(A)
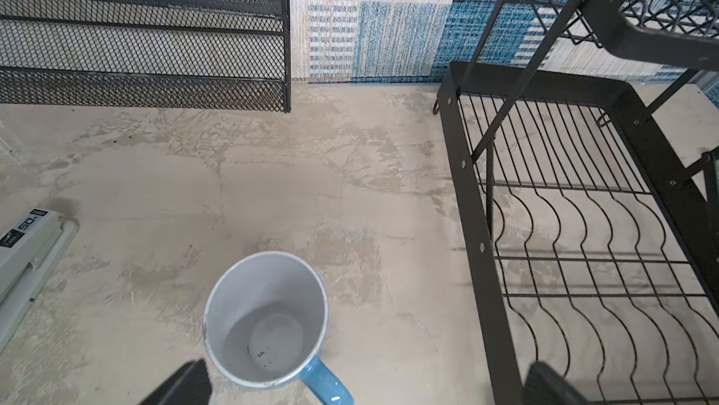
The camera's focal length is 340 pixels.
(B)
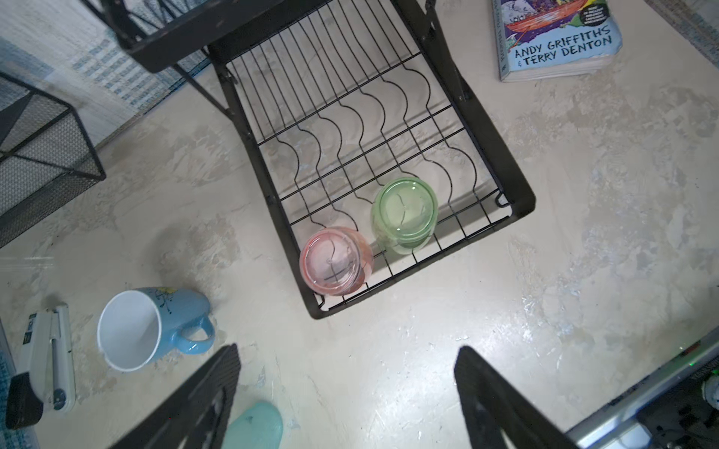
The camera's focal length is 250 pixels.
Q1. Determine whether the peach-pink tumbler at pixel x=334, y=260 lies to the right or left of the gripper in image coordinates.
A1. left

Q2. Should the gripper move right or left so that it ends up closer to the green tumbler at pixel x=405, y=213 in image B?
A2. right

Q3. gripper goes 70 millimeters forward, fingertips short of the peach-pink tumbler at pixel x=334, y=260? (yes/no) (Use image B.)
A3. Yes

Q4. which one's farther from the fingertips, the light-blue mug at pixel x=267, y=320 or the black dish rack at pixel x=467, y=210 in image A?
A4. black dish rack

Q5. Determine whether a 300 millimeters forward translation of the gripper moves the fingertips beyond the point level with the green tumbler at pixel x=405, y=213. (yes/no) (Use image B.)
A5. Yes

